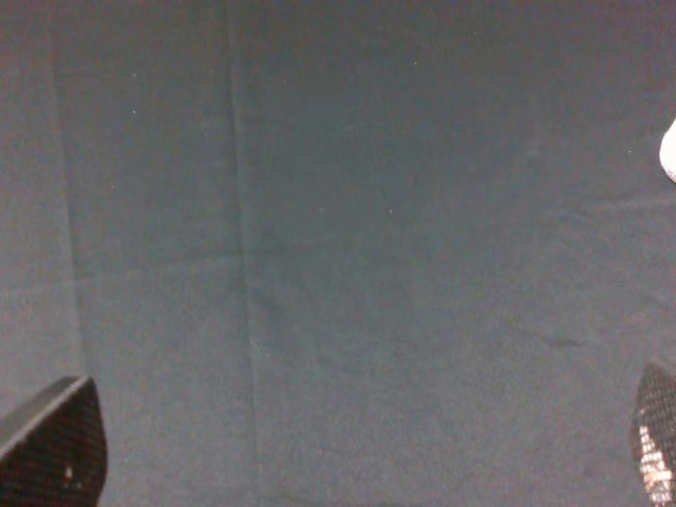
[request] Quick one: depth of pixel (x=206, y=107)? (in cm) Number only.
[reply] 46.1
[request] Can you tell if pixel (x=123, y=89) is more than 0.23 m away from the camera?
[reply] Yep
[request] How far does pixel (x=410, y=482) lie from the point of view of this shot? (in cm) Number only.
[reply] 33.4
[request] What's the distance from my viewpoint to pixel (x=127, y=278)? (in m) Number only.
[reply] 0.394
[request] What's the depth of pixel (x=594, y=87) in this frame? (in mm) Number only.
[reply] 463
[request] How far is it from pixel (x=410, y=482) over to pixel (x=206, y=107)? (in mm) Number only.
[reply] 290
